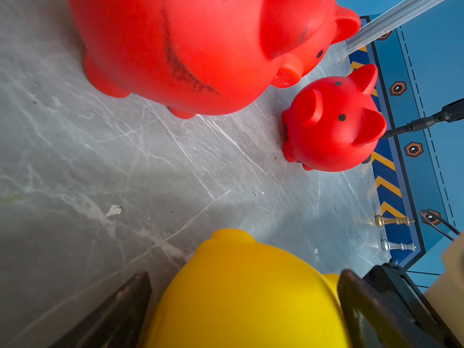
Operator: Does the yellow plastic piggy bank at (x=246, y=296) lie closer than 30 millimeters to the tips of the claw? (yes/no)
Robot: yes
